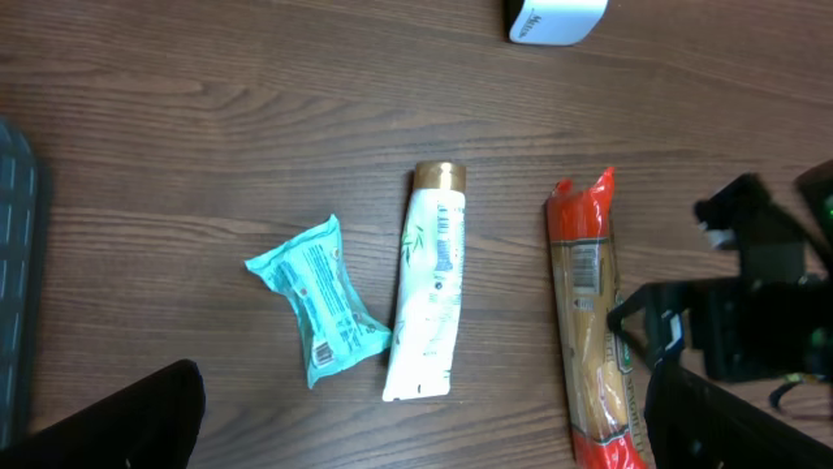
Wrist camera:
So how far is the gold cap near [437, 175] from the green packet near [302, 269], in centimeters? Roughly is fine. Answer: Roughly 14cm.
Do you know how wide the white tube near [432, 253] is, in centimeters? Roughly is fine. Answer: Roughly 5cm.
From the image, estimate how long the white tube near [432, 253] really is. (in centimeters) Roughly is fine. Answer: Roughly 21cm.
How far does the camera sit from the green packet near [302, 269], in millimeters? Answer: Roughly 351mm.
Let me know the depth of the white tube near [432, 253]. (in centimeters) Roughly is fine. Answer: Roughly 37cm.
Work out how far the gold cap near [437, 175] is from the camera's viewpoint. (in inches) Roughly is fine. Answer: Roughly 15in.
